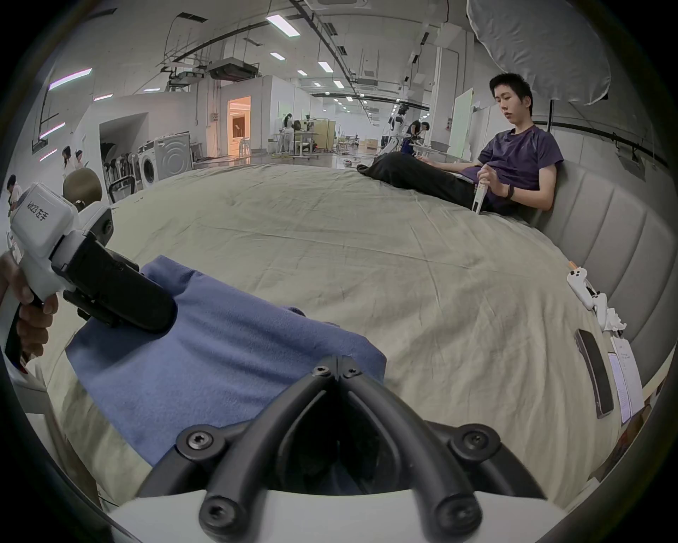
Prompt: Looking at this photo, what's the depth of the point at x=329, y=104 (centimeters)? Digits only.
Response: 523.1

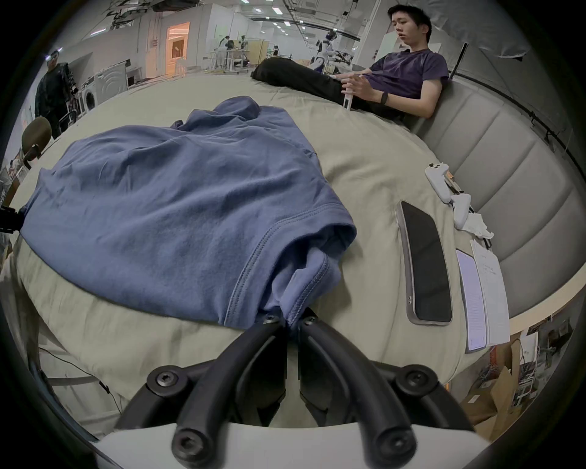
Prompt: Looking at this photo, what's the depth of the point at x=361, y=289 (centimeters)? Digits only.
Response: 13.6

